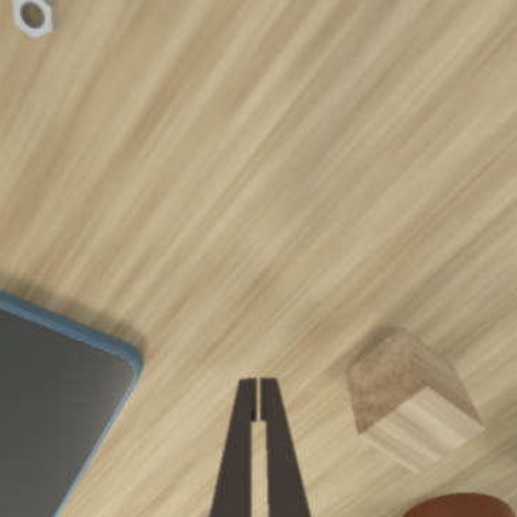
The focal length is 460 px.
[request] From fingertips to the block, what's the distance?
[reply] 5.3 cm
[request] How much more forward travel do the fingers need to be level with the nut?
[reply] 2.7 cm
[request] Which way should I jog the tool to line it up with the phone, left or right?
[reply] left
